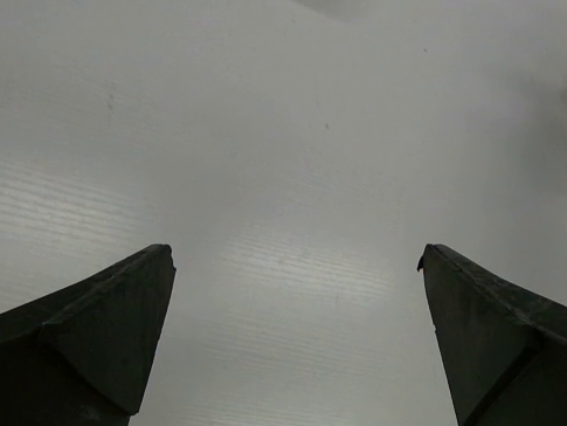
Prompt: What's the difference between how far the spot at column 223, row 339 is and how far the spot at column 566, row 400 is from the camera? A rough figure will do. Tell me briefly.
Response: 29 centimetres farther.

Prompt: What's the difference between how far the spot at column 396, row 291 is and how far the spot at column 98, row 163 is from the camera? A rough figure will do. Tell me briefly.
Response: 8 centimetres farther.

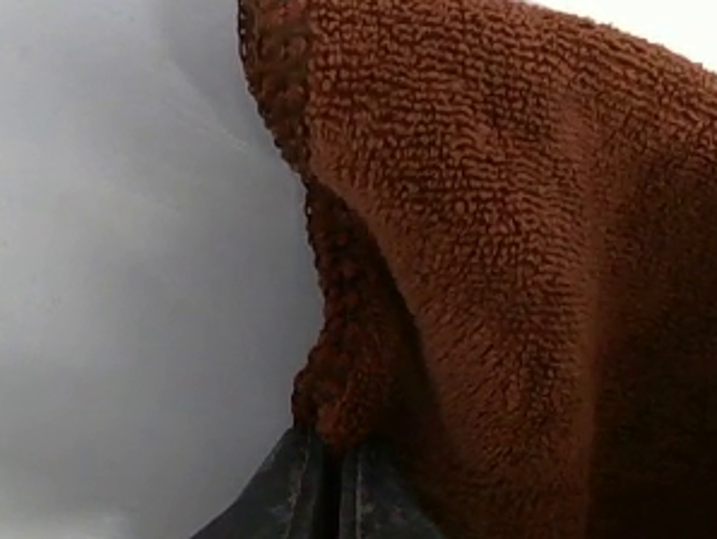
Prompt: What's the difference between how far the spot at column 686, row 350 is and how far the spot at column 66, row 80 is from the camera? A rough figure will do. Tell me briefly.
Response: 3 centimetres farther.

